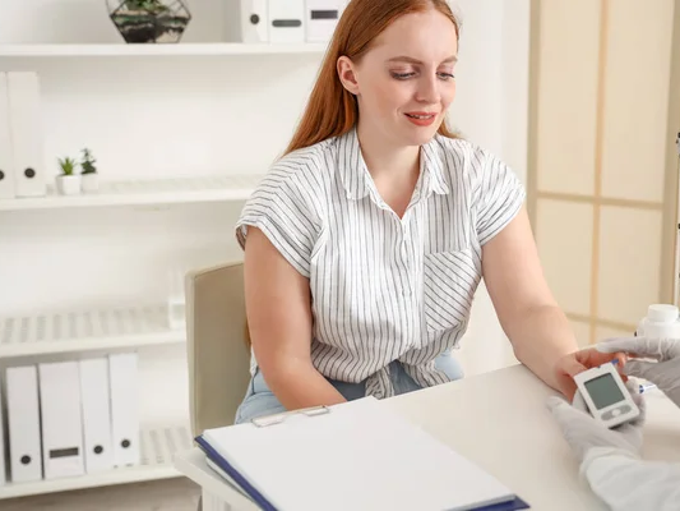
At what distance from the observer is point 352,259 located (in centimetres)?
153

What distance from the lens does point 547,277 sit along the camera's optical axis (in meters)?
2.90

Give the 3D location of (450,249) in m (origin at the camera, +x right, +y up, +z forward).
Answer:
(0.19, 0.01, 1.58)

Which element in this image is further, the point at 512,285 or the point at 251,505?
the point at 512,285

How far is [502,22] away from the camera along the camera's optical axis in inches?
114

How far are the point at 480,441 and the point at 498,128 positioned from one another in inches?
80.0

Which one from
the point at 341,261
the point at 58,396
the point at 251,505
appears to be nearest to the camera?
the point at 251,505

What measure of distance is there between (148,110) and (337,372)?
130cm

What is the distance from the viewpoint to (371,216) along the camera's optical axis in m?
1.55

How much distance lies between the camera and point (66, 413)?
96.7 inches

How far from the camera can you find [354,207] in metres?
1.55

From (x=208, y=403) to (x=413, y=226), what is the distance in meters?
0.53

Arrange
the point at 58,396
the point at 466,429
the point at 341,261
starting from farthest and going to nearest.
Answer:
the point at 58,396 > the point at 341,261 > the point at 466,429

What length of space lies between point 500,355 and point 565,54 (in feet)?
3.34

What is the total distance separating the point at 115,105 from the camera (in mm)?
2546

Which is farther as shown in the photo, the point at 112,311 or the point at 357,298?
the point at 112,311

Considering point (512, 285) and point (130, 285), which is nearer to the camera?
point (512, 285)

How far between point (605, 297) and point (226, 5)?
1.41 meters

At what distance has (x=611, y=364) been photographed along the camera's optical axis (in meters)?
1.13

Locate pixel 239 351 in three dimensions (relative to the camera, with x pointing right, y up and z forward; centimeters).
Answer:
(-19, -18, 173)

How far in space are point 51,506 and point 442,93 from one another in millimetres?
1763

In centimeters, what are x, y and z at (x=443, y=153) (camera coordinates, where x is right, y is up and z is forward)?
(19, 18, 164)

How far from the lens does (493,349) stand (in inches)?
121
